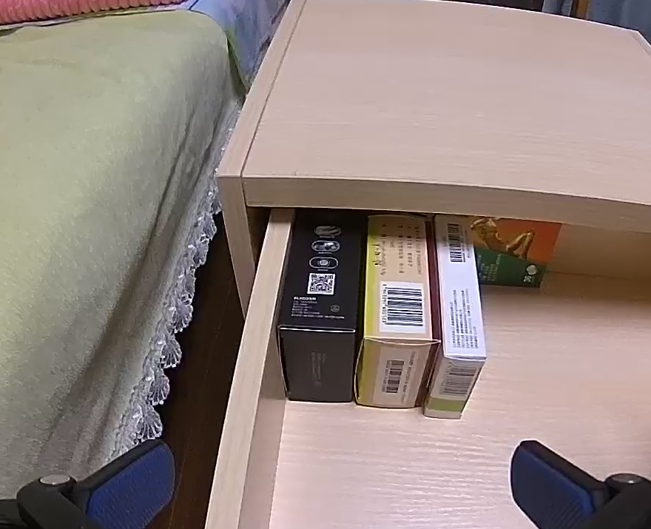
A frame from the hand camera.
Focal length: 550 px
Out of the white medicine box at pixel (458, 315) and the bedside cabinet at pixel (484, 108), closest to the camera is the white medicine box.
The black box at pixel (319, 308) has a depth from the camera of 31.7 centimetres.
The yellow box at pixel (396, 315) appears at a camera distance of 31.8 centimetres.
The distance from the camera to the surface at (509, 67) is 43.2 centimetres.
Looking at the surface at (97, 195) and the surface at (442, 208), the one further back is the surface at (97, 195).
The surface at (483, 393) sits 36.2 centimetres from the camera.
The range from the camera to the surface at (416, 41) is 46.5 centimetres.
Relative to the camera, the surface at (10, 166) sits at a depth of 46.0 centimetres.
